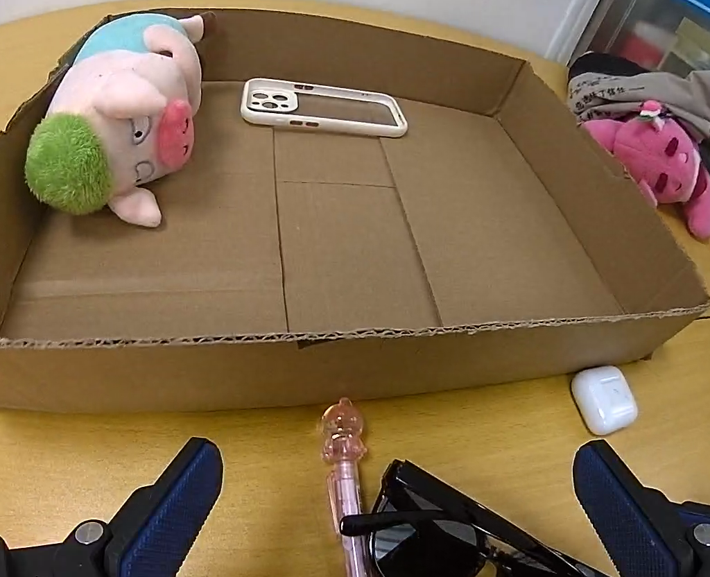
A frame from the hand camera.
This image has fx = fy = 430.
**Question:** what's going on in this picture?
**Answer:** a shallow cardboard box holding a pig plush and a phone case sits on a wooden table, with a pen, sunglasses, a small white case and a pink plush around it, and two gripper fingers at the bottom.

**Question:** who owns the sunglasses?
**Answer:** can't tell from the photo

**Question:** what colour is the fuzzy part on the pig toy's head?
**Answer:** green

**Question:** Can you see whether the pig plush at (x=120, y=117) or the spot at (x=374, y=568) is farther from the camera? Reply in plain English.
**Answer:** Given the pig plush at (x=120, y=117) and the spot at (x=374, y=568), the farther one from the lens is the pig plush at (x=120, y=117).

